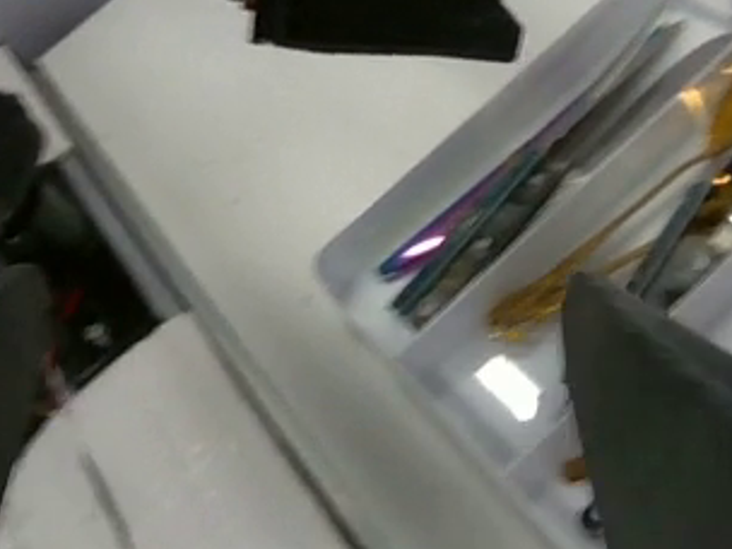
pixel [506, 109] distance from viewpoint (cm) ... 51.6
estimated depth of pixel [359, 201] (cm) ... 55.6
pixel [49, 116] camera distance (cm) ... 72.1
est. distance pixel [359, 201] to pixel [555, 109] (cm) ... 12.4
